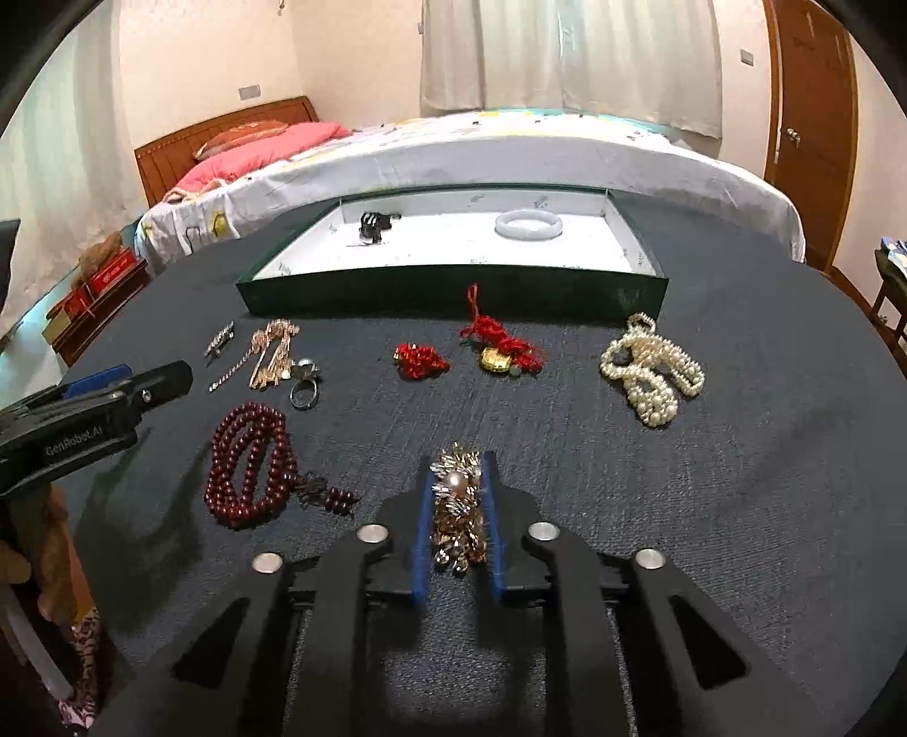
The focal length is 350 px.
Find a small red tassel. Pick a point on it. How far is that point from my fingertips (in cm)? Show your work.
Where the fingertips would meet: at (460, 475), depth ~ 12.9 cm
Small red tassel: at (417, 361), depth ~ 18.3 cm
Forward = object depth - fingertip depth = 18.3 - 12.9 = 5.4 cm
Right of the fingertips ~ -2.2 cm
Down from the fingertips ~ -4.6 cm
Total distance = sqrt(forward**2 + right**2 + down**2) = sqrt(5.4**2 + (-2.2)**2 + (-4.6)**2) = 7.4 cm
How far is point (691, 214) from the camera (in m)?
0.398
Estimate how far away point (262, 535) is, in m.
0.128
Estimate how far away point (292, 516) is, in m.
0.134
